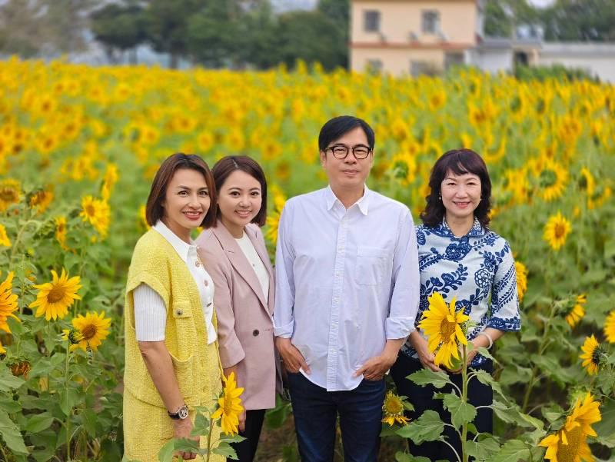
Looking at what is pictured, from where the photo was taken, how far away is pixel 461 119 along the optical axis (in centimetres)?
485

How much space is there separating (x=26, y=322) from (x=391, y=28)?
2999cm

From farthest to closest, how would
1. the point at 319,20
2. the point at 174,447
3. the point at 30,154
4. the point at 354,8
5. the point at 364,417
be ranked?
the point at 319,20, the point at 354,8, the point at 30,154, the point at 364,417, the point at 174,447

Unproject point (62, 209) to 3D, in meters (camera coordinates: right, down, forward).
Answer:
(-0.99, -0.09, 3.24)

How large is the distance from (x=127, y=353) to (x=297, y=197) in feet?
1.86

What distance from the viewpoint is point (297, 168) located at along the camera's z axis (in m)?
4.67

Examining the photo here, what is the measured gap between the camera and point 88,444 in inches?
90.4

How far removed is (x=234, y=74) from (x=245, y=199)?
8.92 m

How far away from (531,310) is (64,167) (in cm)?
264

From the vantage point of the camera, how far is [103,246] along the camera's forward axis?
9.61 ft

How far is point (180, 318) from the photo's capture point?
1734 mm

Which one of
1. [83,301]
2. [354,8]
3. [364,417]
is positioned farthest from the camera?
[354,8]

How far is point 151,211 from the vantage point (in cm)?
180

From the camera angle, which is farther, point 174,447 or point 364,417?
point 364,417

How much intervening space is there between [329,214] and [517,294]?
62 centimetres

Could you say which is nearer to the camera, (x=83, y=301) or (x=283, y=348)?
(x=283, y=348)

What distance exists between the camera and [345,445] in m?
2.03

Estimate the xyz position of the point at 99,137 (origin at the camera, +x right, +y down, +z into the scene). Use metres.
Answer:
(-1.65, -0.74, 6.35)

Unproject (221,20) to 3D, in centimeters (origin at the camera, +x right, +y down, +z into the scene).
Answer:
(-454, -1105, 4200)

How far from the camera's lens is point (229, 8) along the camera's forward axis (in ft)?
145

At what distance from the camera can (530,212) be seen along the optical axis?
10.6 feet

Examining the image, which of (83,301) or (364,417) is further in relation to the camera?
(83,301)

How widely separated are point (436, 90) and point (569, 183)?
258 centimetres
